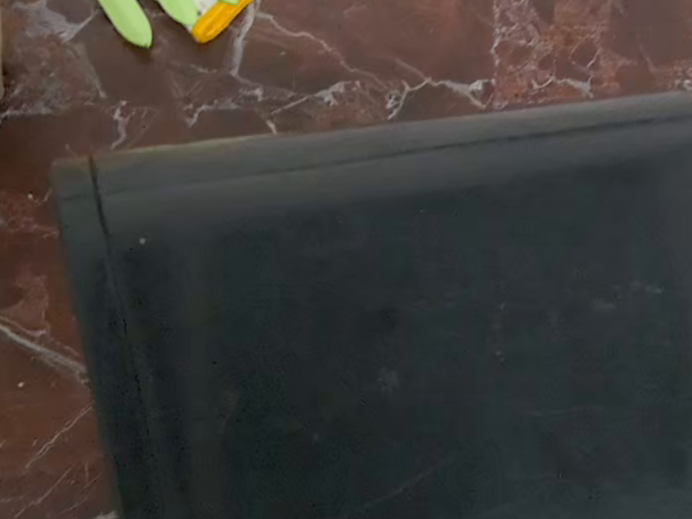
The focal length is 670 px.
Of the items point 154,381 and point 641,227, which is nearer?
point 154,381

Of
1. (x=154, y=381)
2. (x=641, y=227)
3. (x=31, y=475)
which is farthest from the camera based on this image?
(x=31, y=475)

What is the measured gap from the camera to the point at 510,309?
6.31 inches

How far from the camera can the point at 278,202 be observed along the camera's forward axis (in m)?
0.157

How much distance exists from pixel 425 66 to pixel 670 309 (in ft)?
0.919

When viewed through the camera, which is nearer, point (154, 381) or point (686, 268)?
point (154, 381)

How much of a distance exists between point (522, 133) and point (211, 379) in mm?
102

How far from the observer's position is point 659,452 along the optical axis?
15.4 cm

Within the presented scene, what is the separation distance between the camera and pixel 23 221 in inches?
13.26

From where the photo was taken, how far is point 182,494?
130 millimetres

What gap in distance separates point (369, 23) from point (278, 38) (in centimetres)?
5.8

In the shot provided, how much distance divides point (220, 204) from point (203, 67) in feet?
0.825

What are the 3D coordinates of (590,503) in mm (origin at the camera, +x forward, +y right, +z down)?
(145, 57, 53)

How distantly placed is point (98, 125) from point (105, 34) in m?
0.051

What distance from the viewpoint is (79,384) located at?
1.031ft

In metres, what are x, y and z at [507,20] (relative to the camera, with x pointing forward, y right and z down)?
(0.449, 0.110, -0.147)

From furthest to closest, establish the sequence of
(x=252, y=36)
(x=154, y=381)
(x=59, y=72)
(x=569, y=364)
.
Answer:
(x=252, y=36) → (x=59, y=72) → (x=569, y=364) → (x=154, y=381)

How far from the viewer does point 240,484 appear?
132 mm

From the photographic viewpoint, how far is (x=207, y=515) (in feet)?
0.424

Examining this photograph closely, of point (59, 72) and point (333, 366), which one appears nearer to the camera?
point (333, 366)

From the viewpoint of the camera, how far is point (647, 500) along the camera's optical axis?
0.148 meters

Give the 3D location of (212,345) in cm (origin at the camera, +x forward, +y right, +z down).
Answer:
(14.2, -2.6, 1.7)

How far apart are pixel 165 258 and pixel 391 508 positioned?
68 mm
